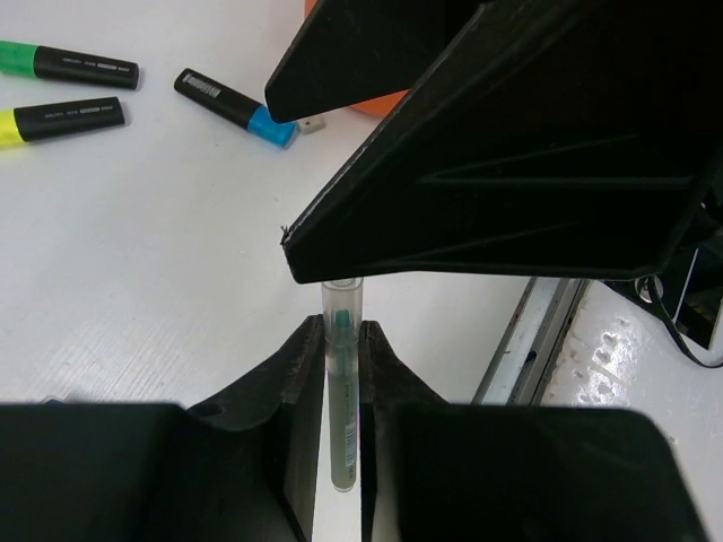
Which one is farther, camera-wise: the point at x=355, y=96 or the point at x=236, y=146? Tell me briefly.
It's the point at x=236, y=146.
Do you think the point at x=16, y=318 or the point at x=446, y=155 is closer to the camera? Tell me briefly.
Closer: the point at x=446, y=155
Work out how far the point at x=515, y=291 is from the camera's viewpoint. In cm, please. Tell me briefly.
It's about 38.2 cm away.
The point at x=592, y=51 nearer to the lens than the point at x=235, y=101?
yes
Find the real distance, not the image one, between the point at x=446, y=155 and the point at x=355, y=96. In cm, please. Tell me briefly.
It comes to 8.8 cm.
The point at x=236, y=146 from the point at x=515, y=291, distance? In cm, please. Tell me briefly.
The distance is about 26.9 cm.
Tell me the distance between the point at x=592, y=51 and the point at x=16, y=318. In cm, please. Tell me briefly.
approx 37.0 cm
